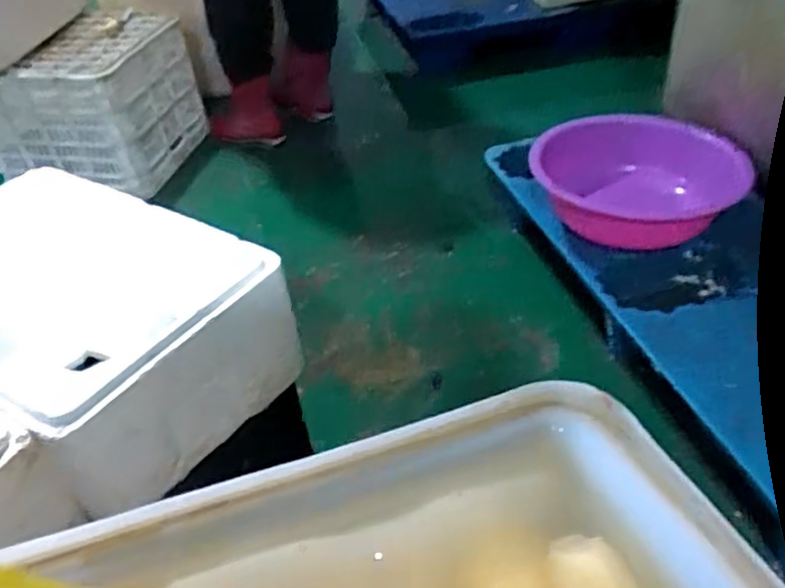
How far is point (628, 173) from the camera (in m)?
1.133
